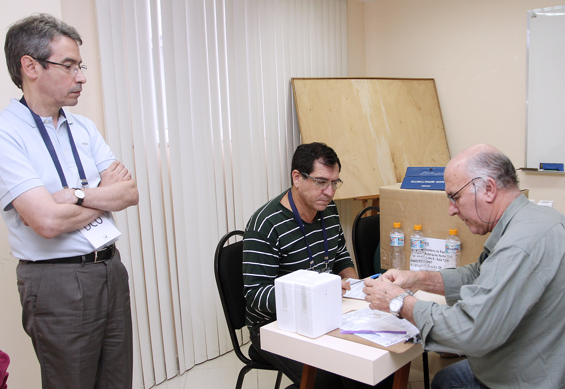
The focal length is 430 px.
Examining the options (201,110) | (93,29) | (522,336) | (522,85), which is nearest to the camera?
(522,336)

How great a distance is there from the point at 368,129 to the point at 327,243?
5.90ft

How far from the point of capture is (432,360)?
284 cm

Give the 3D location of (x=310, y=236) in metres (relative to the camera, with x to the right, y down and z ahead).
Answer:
(0.13, 0.19, 1.99)

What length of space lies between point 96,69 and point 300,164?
123 centimetres

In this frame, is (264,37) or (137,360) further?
(264,37)

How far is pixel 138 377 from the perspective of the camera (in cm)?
254

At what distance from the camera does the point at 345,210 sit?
13.4 feet

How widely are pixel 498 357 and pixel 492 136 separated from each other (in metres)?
2.82

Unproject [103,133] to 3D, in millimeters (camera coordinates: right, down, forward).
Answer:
(-972, -330, 2350)

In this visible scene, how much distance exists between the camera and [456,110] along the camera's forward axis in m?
3.82

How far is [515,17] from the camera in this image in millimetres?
3396

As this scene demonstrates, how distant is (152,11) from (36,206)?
5.10ft

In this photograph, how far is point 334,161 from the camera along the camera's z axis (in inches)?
77.0

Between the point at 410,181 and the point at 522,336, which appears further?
the point at 410,181

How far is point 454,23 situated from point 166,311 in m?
3.29

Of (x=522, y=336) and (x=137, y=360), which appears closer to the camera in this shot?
(x=522, y=336)

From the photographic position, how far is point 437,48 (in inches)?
152

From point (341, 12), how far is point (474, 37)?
1170mm

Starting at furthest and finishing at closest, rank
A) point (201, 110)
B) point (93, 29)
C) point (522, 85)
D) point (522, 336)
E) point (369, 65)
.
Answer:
point (369, 65) > point (522, 85) > point (201, 110) > point (93, 29) > point (522, 336)

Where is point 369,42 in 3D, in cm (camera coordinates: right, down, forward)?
(87, -152, 432)

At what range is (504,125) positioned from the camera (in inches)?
139

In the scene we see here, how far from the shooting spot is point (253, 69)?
313 centimetres
